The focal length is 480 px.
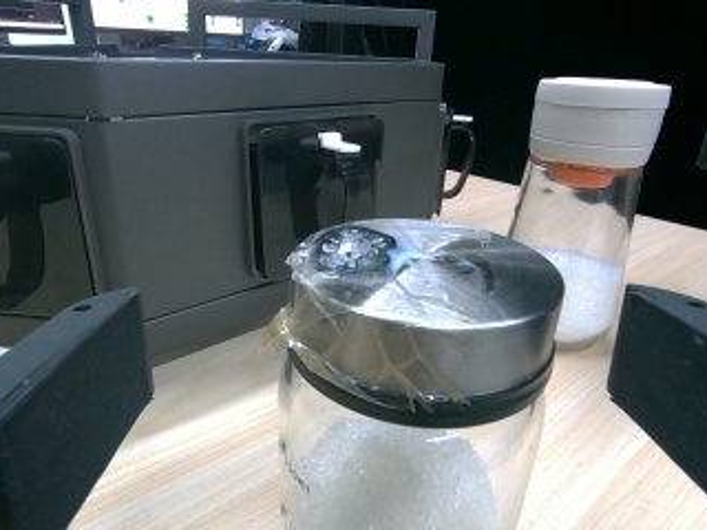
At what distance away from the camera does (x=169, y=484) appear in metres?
0.175

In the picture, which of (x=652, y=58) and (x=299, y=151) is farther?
(x=652, y=58)

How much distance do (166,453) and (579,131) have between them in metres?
0.214

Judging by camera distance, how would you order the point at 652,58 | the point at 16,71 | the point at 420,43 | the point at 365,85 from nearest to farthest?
1. the point at 16,71
2. the point at 365,85
3. the point at 420,43
4. the point at 652,58

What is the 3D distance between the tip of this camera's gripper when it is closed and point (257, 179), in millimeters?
113

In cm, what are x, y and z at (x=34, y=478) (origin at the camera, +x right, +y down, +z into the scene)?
(-4.0, 2.7, 5.9)

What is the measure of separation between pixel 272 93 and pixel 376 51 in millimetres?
1270

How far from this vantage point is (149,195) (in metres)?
0.184

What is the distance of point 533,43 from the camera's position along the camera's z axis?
108.0cm

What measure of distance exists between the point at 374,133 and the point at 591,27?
98.2 cm

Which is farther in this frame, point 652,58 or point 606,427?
point 652,58

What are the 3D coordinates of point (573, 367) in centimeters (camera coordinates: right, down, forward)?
(10.8, 5.0, 23.8)

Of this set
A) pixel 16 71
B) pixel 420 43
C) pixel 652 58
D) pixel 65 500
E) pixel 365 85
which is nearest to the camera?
pixel 65 500

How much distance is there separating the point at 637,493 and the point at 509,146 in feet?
3.627

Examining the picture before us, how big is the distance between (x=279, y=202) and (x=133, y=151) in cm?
6.6

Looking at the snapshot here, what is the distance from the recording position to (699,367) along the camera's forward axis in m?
0.076

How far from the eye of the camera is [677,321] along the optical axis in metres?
0.080

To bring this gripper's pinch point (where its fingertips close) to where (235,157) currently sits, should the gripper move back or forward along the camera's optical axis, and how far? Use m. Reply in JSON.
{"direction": "forward", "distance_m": 0.091}

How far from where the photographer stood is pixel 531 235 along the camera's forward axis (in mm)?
235

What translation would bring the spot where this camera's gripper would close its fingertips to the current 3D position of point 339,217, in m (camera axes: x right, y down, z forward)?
(-0.013, -0.030, 0.110)

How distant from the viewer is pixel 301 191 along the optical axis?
0.225 meters

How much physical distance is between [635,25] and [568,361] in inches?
37.94

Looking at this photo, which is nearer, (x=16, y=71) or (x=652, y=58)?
(x=16, y=71)

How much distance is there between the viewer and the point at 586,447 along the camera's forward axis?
0.190m

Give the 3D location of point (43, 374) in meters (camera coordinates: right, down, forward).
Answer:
(-0.041, 0.014, 0.061)

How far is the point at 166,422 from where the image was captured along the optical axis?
20.4cm

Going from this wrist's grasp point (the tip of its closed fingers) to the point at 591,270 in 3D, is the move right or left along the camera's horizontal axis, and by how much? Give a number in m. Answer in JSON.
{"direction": "right", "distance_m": 0.104}
